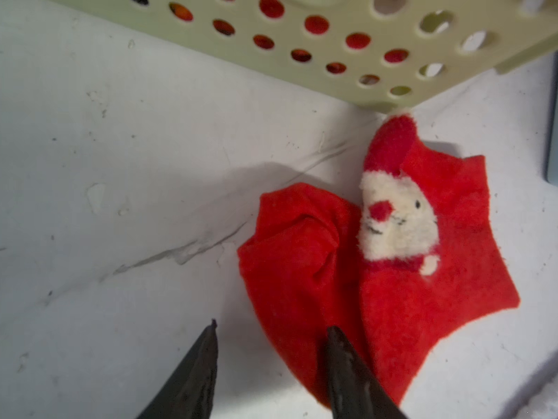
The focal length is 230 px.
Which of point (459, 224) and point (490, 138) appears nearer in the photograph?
point (459, 224)

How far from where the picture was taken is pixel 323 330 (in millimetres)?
90

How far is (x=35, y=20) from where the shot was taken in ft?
0.29

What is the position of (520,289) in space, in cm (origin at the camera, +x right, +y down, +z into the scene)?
(14.1, 4.3, 14.0)

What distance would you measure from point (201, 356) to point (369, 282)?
0.07m

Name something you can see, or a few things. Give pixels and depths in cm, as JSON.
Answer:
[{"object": "small red Santa sock", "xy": [398, 254], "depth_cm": 9.6}]

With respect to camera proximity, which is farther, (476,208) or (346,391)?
(476,208)

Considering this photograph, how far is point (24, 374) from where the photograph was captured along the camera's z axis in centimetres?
8.5

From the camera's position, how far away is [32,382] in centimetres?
8.6

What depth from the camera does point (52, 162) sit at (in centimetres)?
8.9

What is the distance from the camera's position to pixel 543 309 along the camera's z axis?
143 millimetres

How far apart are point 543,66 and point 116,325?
0.882ft

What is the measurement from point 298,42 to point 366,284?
8.8 cm

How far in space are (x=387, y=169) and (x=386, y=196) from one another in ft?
0.03

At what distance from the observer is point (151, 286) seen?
96mm

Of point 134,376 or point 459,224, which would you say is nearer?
point 134,376

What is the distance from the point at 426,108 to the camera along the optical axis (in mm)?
128

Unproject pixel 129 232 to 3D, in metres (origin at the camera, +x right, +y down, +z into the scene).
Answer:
(-0.061, 0.008, 0.094)
